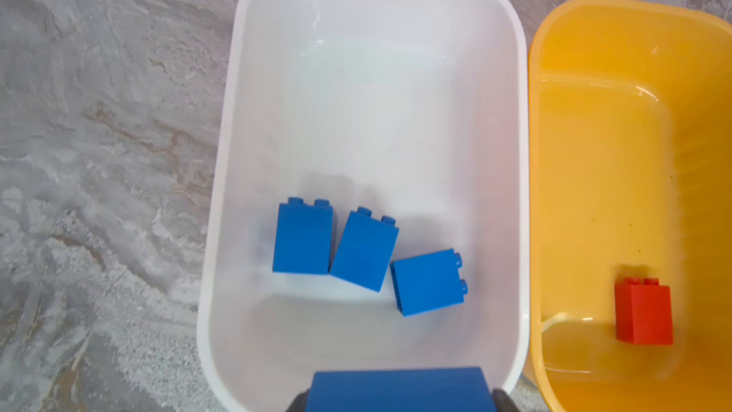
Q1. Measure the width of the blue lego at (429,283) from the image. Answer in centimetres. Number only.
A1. 4.0

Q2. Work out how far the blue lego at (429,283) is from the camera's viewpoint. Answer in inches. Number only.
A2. 8.0

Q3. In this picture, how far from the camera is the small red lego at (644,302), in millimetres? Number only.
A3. 234

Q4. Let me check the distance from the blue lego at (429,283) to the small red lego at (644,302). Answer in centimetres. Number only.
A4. 15.7

